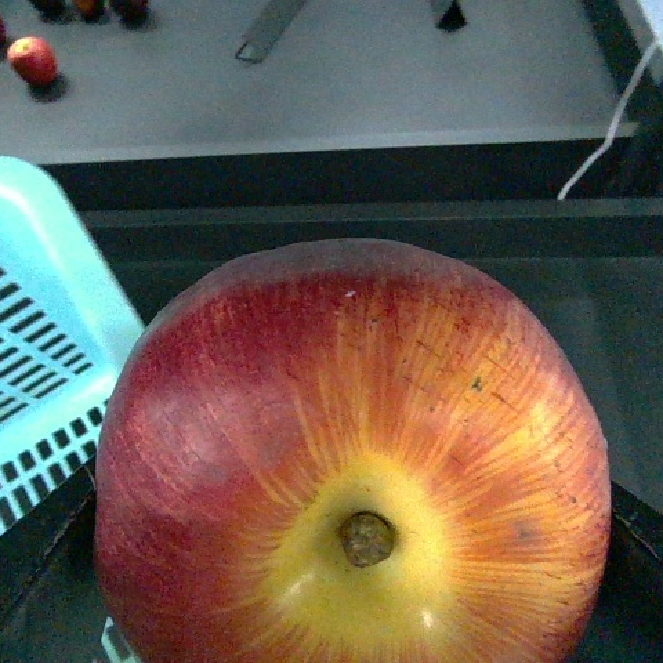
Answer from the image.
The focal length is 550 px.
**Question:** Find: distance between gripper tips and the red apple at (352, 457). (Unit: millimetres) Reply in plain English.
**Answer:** From the end effector fingertips to the red apple at (352, 457) it is 39 mm.

